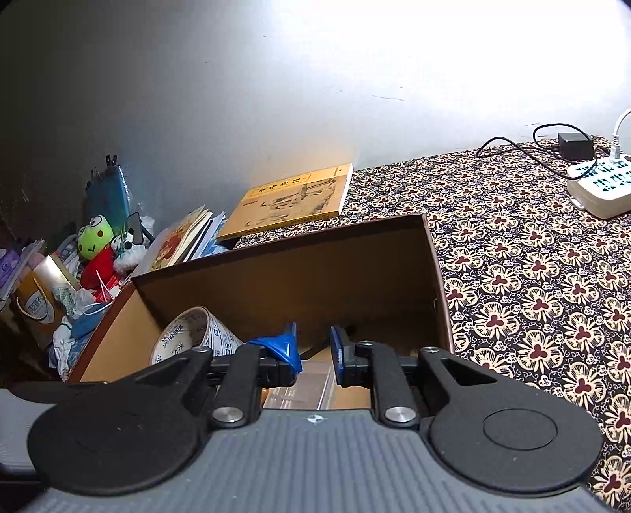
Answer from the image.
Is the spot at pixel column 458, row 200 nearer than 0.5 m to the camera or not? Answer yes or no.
yes

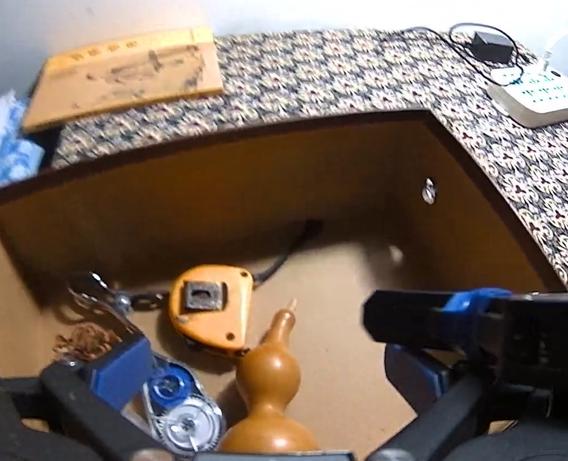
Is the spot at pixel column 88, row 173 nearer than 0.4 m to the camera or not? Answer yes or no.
yes

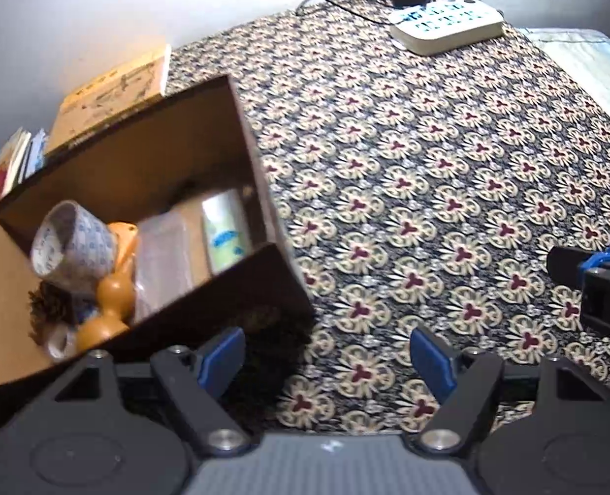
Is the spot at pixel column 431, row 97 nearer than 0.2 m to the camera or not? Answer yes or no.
no

